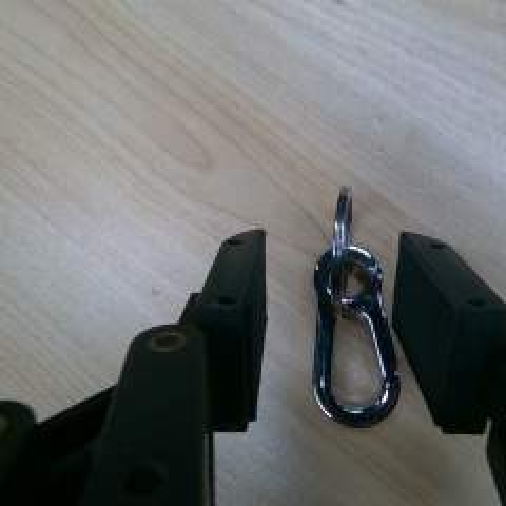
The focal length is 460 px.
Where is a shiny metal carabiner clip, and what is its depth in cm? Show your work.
Pixel: (361, 306)
Edges: (316, 313), (383, 302)
Apparent size = √((383 - 316)² + (313 - 302)²) = 68 px
Physical size ≈ 1.9 cm
Depth = focal length · physical size / apparent size = 460 · 1.9 / 68 = 12.9 cm
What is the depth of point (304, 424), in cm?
12.8
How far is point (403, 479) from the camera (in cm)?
12.3
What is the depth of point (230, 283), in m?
0.083
